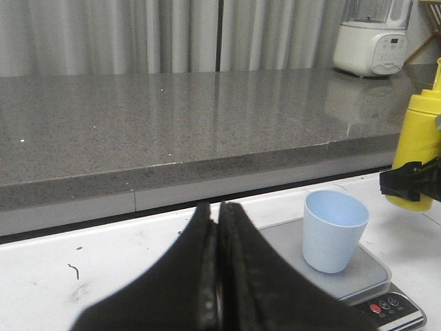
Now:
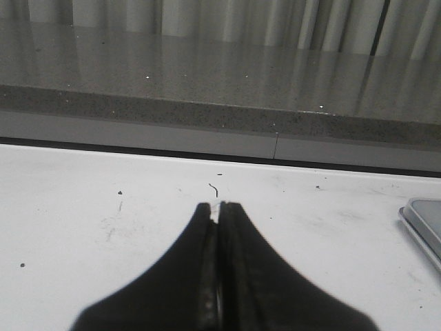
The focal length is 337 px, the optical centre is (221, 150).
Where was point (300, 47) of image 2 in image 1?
[151, 71]
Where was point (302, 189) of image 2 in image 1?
[165, 240]
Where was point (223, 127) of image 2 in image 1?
[74, 197]
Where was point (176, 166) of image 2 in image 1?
[28, 252]
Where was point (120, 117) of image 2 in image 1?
out of view
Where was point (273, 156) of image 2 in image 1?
[135, 209]
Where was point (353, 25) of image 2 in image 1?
[196, 45]
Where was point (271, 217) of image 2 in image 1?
hidden
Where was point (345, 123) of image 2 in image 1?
[193, 167]
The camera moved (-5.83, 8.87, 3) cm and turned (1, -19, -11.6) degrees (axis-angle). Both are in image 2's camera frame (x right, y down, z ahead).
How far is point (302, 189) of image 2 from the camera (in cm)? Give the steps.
In image 1: (165, 240)
Lens distortion: small
Without the rotation = (165, 240) rotated by (-1, 19, 11.6) degrees = (259, 244)
Shift in y = 244 - 189 = 55 px
Pixels from centre = 244 - 150 = 94 px
Depth = (focal length * move down - pixels from centre * move ahead) / shift = (337 * 8.87 - 94 * 3) / 55 = (2989.19 - 282) / 55 = 2707.19 / 55 = 49.2 cm
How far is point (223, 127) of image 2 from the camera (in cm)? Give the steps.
In image 1: (74, 197)
Lens distortion: small
Without the rotation = (74, 197) rotated by (-1, 19, 11.6) degrees = (187, 182)
Shift in y = 182 - 127 = 55 px
Pixels from centre = 182 - 150 = 32 px
Depth = (focal length * move down - pixels from centre * move ahead) / shift = (337 * 8.87 - 32 * 3) / 55 = (2989.19 - 96) / 55 = 2893.19 / 55 = 52.6 cm
